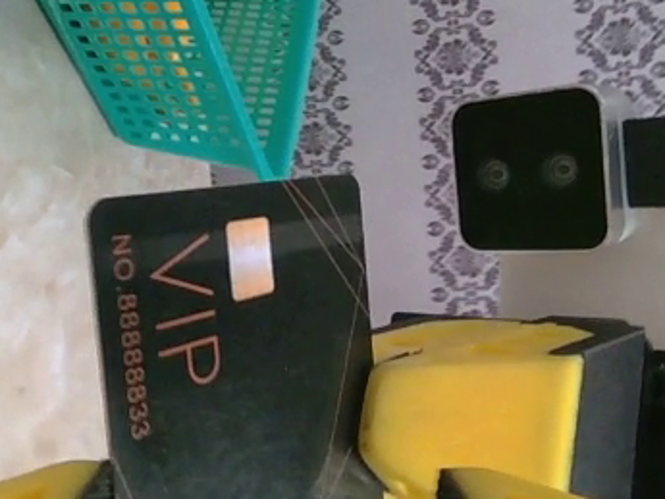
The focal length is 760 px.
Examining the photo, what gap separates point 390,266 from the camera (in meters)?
0.694

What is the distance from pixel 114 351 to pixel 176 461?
0.063 feet

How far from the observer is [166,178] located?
0.555 m

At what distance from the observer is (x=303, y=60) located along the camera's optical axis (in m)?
0.552

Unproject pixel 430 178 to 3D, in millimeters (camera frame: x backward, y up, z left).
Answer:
(-677, 63, -86)

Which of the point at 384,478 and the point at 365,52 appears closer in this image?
the point at 384,478

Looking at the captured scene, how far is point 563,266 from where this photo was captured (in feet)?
0.671

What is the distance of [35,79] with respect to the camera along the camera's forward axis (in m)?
0.397

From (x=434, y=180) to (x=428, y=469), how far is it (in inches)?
22.13

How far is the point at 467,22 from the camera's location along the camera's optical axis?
0.655 metres

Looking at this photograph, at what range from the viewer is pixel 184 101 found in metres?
0.420

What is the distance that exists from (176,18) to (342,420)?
0.950 feet

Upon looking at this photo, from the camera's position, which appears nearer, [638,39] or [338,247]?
[338,247]

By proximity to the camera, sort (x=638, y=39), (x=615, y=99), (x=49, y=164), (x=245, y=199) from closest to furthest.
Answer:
(x=245, y=199) → (x=615, y=99) → (x=49, y=164) → (x=638, y=39)

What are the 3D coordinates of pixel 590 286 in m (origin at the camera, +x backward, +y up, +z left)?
(-0.201, -0.009, -0.066)

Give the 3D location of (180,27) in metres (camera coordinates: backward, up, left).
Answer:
(-0.371, 0.111, 0.076)

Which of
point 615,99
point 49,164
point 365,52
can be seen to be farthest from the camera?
point 365,52

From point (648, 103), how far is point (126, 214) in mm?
615

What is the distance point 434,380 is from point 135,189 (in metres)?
0.409

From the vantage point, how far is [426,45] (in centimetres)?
66.4

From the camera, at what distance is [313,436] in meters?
0.123

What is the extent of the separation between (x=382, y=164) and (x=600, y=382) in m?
0.553
